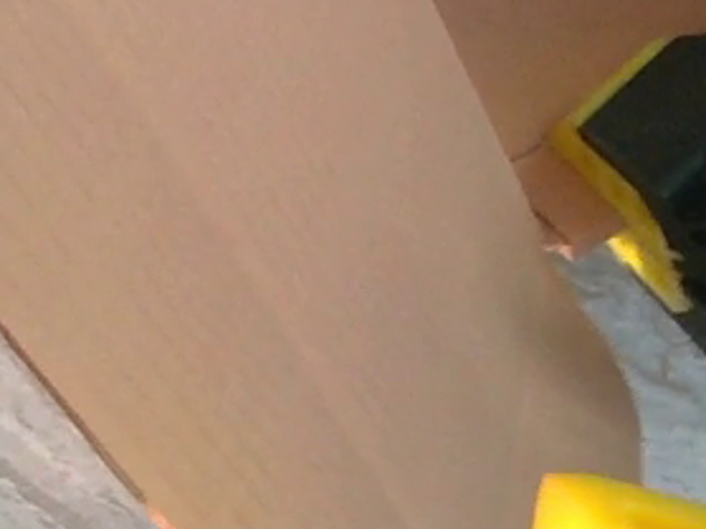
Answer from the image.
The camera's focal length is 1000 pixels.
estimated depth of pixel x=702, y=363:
37 cm.
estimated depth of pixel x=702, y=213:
22 cm.
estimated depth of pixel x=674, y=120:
23 cm.
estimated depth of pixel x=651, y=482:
36 cm.
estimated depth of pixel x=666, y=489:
36 cm.
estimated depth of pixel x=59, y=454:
26 cm.
